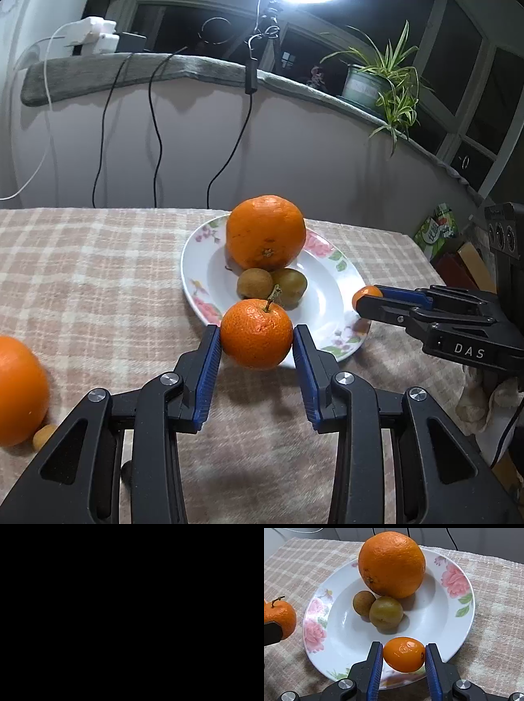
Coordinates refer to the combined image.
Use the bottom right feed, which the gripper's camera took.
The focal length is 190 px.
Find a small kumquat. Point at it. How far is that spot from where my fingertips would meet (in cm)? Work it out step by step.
Where the fingertips would meet: pixel (403, 653), depth: about 12.9 cm
Small kumquat: pixel (404, 654), depth: about 11.3 cm
Ahead = object depth - fingertip depth = 11.3 - 12.9 = -1.6 cm
Right of the fingertips: about 0.1 cm
Down from the fingertips: about -0.4 cm
Distance = sqrt(ahead^2 + right^2 + down^2) = sqrt((-1.6)^2 + 0.1^2 + (-0.4)^2) = 1.7 cm
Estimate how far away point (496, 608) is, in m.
0.189
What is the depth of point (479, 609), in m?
0.193
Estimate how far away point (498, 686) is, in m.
0.135
